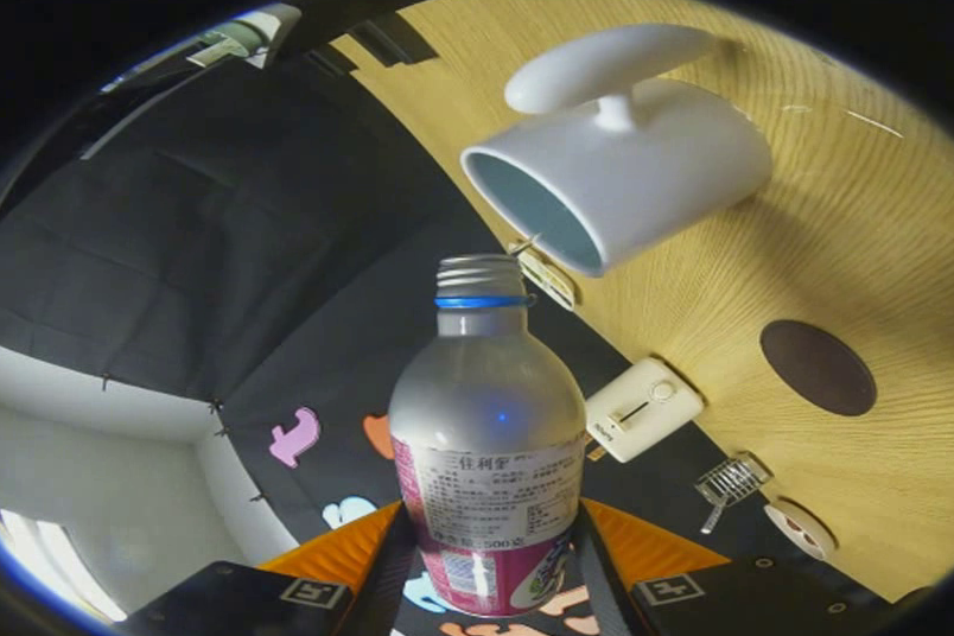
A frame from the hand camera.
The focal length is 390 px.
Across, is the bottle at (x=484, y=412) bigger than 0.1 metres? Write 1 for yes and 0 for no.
0
